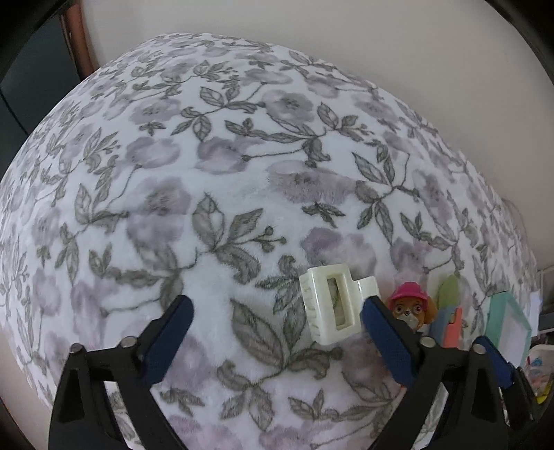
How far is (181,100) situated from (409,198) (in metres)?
0.291

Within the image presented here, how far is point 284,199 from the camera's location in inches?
6.85

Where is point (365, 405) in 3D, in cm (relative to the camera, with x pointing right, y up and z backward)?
(7.6, -14.2, -12.7)

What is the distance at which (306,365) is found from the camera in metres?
0.136

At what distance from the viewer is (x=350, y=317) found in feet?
0.429

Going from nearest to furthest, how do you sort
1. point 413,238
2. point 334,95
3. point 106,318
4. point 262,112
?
point 106,318, point 413,238, point 262,112, point 334,95

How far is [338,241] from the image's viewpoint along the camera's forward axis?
17.0 centimetres

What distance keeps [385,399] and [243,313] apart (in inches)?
5.94

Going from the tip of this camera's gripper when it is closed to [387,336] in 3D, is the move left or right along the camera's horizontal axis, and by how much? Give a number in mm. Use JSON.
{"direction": "right", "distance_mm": 52}

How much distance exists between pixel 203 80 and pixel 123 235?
0.767ft

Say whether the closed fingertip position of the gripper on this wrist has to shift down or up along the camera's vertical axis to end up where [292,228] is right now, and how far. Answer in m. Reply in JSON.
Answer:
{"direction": "up", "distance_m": 0.042}

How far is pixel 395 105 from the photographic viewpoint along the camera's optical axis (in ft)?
0.855

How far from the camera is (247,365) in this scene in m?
0.131

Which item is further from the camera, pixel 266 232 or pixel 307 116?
pixel 307 116

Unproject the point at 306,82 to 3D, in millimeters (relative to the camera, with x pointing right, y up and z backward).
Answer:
(44, 224, -244)

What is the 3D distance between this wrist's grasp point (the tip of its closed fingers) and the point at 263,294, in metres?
0.022

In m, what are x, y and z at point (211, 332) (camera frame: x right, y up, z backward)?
(-0.046, -0.067, -0.135)

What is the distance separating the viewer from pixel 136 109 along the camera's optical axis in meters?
0.196

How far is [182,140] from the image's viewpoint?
185 millimetres

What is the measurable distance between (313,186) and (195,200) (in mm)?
99

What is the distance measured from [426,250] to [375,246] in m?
0.067

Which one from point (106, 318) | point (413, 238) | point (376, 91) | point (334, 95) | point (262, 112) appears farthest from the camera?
point (376, 91)

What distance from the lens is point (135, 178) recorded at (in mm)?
164

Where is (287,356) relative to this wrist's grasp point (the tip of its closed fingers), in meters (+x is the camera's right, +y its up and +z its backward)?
(0.008, -0.050, -0.006)

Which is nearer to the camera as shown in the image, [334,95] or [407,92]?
[334,95]

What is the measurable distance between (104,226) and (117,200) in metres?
0.027

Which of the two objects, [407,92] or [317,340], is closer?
[317,340]
